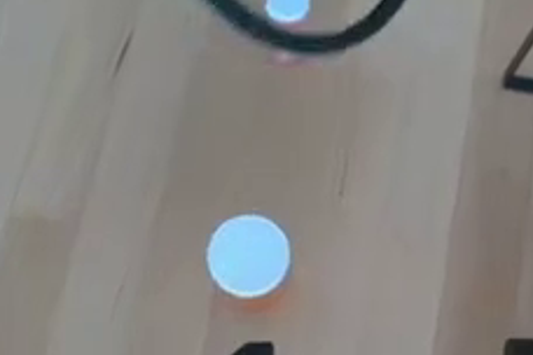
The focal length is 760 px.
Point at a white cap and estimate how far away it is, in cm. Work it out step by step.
Position in the image: (246, 246)
Endpoints: (206, 256), (288, 256)
Size in pixels = 288 - 206 = 82 px
Physical size ≈ 4.5 cm
Depth = focal length × physical size / size in pixels = 760 × 4.5 / 82 = 41.7 cm
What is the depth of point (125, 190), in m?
0.493
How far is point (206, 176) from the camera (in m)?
0.498
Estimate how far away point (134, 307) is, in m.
0.475
